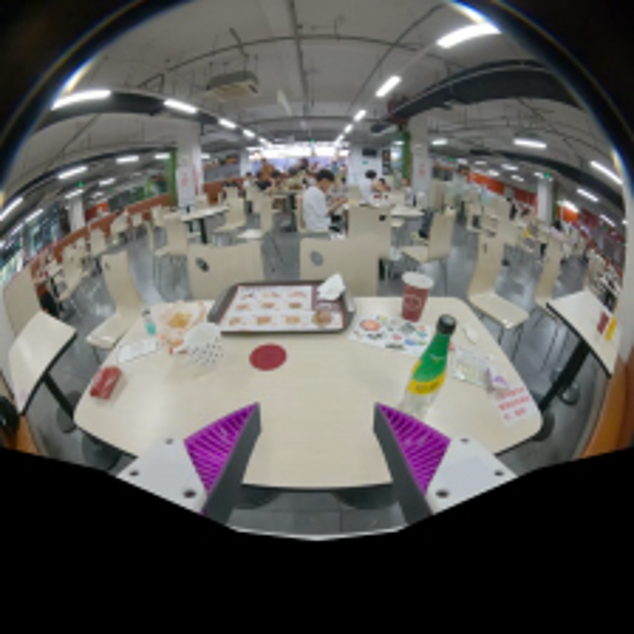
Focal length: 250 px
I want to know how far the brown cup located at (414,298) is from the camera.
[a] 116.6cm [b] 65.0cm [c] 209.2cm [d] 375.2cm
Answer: b
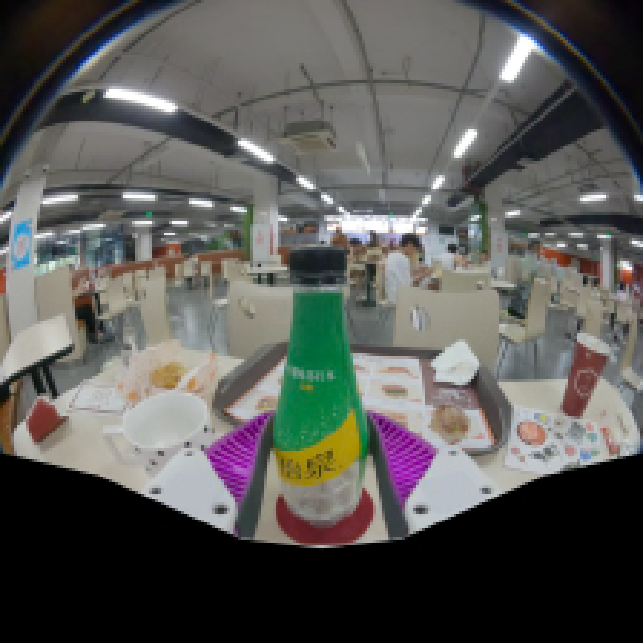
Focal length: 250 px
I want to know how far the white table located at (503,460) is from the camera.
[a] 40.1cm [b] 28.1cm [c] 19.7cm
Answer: c
